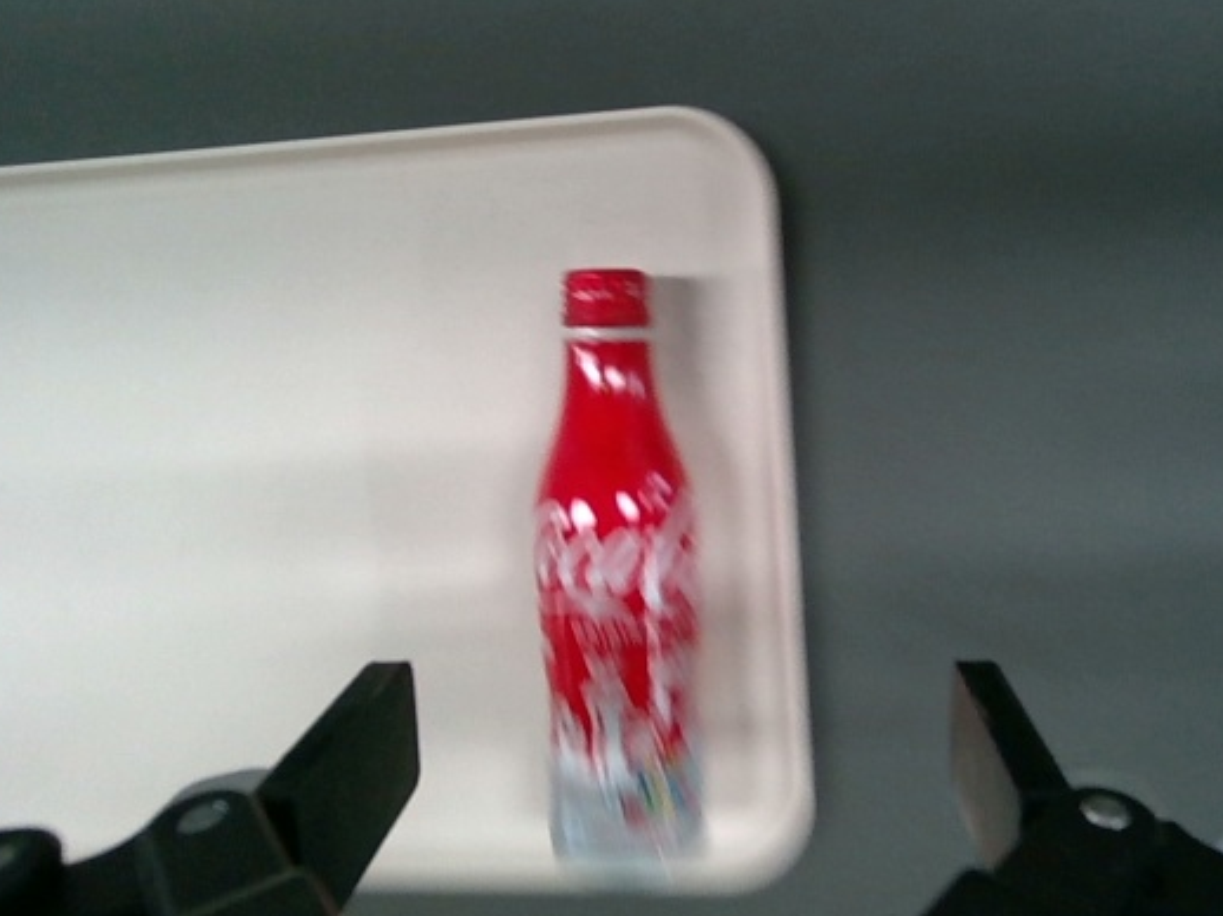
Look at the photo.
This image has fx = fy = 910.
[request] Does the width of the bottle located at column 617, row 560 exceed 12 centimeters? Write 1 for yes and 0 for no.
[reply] 0
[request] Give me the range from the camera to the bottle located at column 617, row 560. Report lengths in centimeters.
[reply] 28.3
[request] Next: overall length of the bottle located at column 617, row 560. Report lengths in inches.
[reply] 7.6
